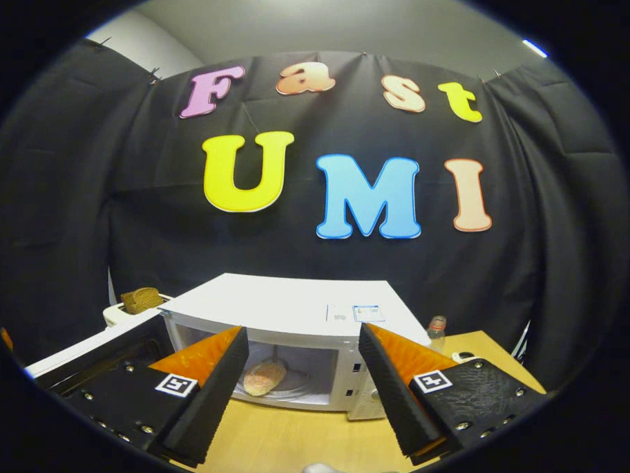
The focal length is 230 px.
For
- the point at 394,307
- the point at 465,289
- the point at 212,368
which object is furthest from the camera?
the point at 465,289

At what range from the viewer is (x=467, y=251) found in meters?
0.627

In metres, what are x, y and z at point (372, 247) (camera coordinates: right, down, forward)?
(0.176, 0.037, 0.659)

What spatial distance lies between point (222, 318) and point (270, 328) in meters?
0.075

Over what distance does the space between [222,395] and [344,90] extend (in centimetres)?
94.7

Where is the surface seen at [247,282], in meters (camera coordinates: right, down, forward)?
(-0.150, 0.117, 0.471)

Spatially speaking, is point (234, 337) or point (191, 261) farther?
point (191, 261)

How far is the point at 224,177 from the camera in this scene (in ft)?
2.235

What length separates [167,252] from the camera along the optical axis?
690 mm

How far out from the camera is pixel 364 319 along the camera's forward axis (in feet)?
0.986

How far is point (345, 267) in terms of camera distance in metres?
0.665

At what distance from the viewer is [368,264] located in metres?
0.660

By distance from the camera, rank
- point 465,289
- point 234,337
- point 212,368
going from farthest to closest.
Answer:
point 465,289 > point 234,337 > point 212,368

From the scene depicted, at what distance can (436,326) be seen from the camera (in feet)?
1.110

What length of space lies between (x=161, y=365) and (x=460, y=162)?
2.977 feet

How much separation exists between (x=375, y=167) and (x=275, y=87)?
1.789 ft

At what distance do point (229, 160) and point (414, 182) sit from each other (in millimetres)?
623

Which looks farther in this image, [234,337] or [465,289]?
[465,289]

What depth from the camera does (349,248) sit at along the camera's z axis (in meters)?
0.664

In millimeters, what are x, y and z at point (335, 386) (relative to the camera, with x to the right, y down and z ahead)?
(34, 248, 253)

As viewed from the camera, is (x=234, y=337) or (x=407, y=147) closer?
(x=234, y=337)

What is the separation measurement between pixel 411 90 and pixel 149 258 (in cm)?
130.2

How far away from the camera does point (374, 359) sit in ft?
0.351
